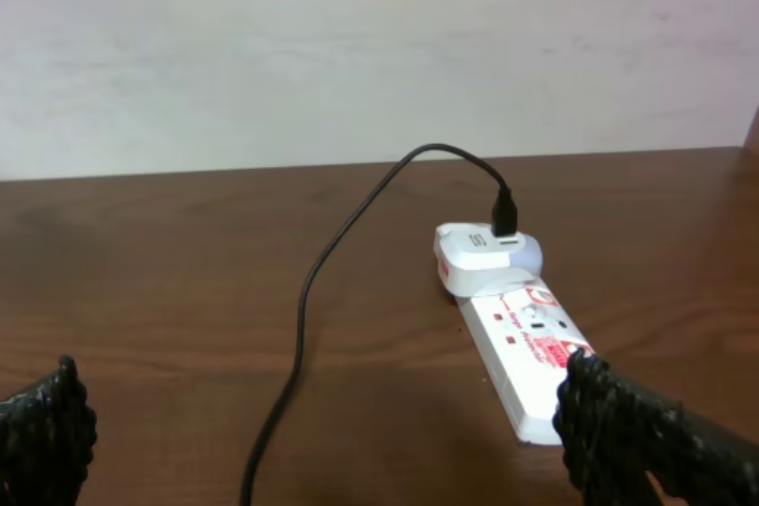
From the camera, how far is the white adapter block at (x=528, y=336)? Use a full sentence.

The distance from the camera to the white adapter block at (x=528, y=336) is 11.7 inches.

side-to-side offset of the white adapter block at (x=528, y=336) from fingertips
Use a full sentence.

Measured sideways from the fingers, the position of the white adapter block at (x=528, y=336) is 5.2 inches right.

